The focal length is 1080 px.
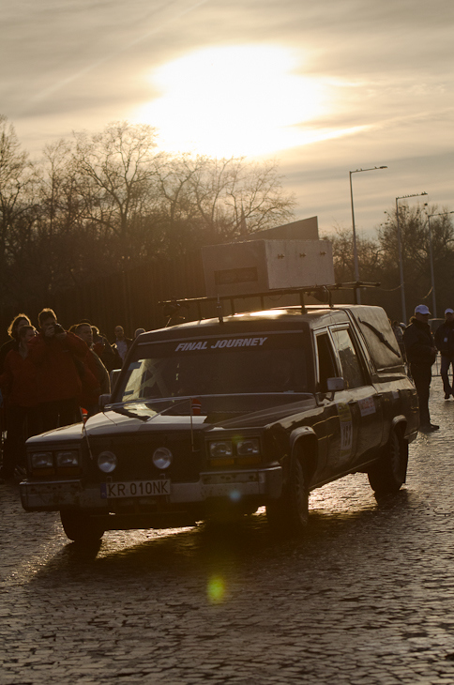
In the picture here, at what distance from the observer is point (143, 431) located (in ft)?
24.9

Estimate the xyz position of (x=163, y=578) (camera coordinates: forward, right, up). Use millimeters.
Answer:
(6930, -407, -1518)

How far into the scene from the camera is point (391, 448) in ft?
33.7

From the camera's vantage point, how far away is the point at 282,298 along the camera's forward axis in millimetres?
21578

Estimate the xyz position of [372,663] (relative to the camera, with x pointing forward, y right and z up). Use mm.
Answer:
(4676, 633, -1395)

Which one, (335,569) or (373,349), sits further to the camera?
(373,349)

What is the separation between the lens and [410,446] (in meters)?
14.7

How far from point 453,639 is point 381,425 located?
16.4 ft

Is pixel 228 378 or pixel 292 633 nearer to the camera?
pixel 292 633

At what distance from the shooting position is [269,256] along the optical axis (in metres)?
16.7

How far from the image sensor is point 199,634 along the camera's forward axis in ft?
17.6

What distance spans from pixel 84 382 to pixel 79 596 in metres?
6.86

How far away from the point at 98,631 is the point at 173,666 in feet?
2.88

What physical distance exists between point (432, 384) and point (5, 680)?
2813 centimetres

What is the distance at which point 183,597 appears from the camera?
630cm

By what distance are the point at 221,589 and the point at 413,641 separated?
5.58 ft

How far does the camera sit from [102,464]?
7.61 meters

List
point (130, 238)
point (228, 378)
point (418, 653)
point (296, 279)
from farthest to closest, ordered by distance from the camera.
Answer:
point (130, 238)
point (296, 279)
point (228, 378)
point (418, 653)

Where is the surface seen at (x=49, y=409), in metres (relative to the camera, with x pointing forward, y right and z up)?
(12.71, -2.10, -0.79)

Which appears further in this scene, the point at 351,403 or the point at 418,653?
the point at 351,403

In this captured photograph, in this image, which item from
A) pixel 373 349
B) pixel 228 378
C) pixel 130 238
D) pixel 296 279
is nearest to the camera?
pixel 228 378

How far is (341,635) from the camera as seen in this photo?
5.18 m

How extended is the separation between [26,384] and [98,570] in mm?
6216
